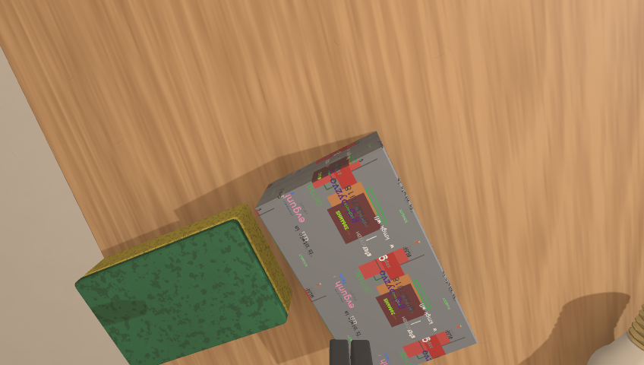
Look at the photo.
- Compare the surface at column 20, row 150 with the box at pixel column 365, row 255: which one is closer to the camera?
- The box at pixel column 365, row 255.
- i need the depth for the sponge at pixel column 189, row 289
Roughly is fine.
- 214 millimetres.
- Find the distance between the surface at column 604, row 259 and the camera. Roughly is fine.
- 227 millimetres.
- Tell me the distance between the camera and the surface at column 323, row 11. Roughly is fine.
- 192 millimetres.
- Could you estimate how far the surface at column 610, row 14 is from the camera? Roughly is fine.
- 186 millimetres.
- Does the camera see the surface at column 263, row 265 at a greater distance than the surface at column 23, row 311? Return a boolean.
- False
- Can you measure the box at pixel column 365, row 255 to the sponge at pixel column 189, row 289? Roughly is fine.
- 102 millimetres.
- Is the surface at column 114, row 14 out past 300 millimetres from the camera? Return a boolean.
- False
